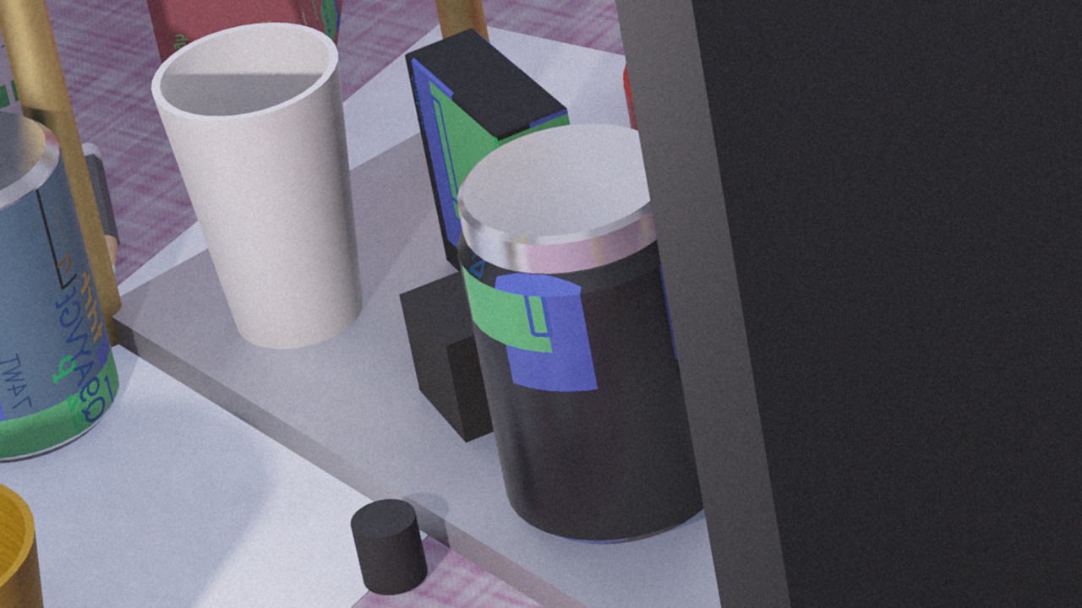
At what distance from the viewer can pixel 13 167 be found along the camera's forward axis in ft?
5.195

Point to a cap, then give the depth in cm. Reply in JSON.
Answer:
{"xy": [389, 546], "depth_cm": 150.9}

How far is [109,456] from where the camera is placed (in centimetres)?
162.0

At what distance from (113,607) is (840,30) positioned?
0.661 m

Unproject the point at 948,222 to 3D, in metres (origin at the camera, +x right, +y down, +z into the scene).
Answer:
(0.090, -0.018, 0.986)

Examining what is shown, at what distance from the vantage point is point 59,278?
5.243 feet

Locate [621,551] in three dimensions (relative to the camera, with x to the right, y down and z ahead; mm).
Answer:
(27, 83, 1498)

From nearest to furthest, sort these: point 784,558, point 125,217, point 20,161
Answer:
point 784,558
point 20,161
point 125,217

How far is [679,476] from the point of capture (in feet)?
4.884

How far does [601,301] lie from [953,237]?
18.13 inches

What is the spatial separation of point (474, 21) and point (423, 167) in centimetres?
6.1

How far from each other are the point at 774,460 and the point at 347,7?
94.7 centimetres

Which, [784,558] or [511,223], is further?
[511,223]

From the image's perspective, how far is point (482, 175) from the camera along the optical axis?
4.838ft

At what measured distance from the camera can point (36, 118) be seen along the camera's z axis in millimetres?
1627

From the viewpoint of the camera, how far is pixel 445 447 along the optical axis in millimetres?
1567

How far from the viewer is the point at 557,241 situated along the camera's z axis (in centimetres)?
143.5
